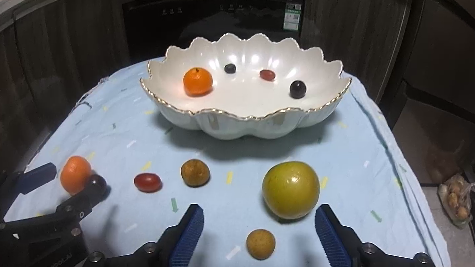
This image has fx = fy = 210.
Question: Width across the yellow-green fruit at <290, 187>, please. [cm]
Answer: About 4.5 cm

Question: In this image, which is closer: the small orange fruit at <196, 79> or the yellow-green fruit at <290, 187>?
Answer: The yellow-green fruit

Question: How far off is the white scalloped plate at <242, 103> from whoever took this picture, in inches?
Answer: About 11.2 in

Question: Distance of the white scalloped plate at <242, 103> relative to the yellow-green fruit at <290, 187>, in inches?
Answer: About 6.8 in

